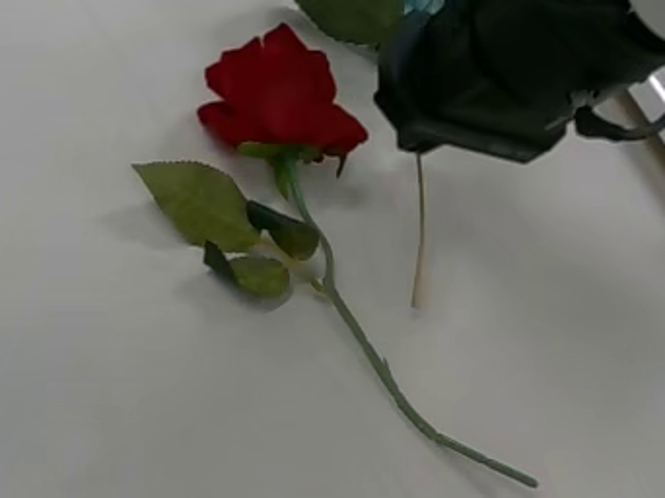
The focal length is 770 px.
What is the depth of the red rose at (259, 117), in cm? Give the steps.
Actual span ≈ 7.4 cm
Edge pixels: (219, 139), (331, 80)
Span in the image = √((331 − 219)² + (139 − 80)²) = 127 px
Distance = focal length × actual span / span in the image = 770 × 7.4 / 127 = 44.9 cm
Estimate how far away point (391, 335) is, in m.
0.46
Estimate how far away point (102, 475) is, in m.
0.35
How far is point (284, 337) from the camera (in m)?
0.42
